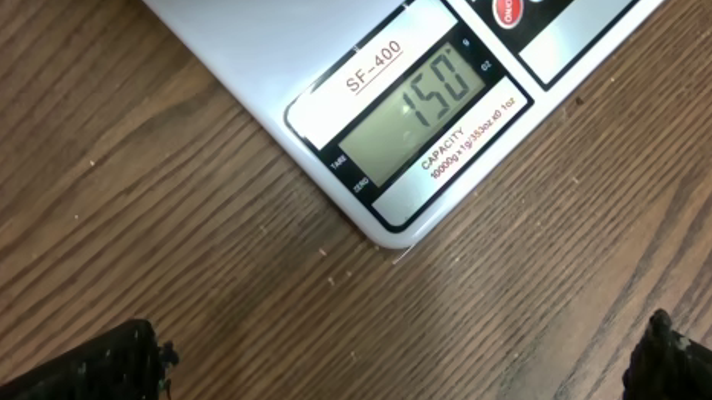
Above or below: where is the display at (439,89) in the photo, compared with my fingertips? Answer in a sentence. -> In the photo, the display at (439,89) is above the fingertips.
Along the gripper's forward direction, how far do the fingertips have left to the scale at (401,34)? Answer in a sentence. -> The approach depth from the fingertips to the scale at (401,34) is about 3.9 in.
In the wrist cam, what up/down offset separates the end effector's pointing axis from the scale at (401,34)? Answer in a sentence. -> In the eye-in-hand camera, the up/down gap between the gripper's aim and the scale at (401,34) is 1.6 in up.
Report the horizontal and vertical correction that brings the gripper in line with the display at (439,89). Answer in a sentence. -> The horizontal and vertical correction to target the display at (439,89) is 0.5 in to the right and 0.9 in up.
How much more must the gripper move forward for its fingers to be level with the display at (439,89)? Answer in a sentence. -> The along-axis distance from the fingertips to the display at (439,89) works out to 3.7 in.
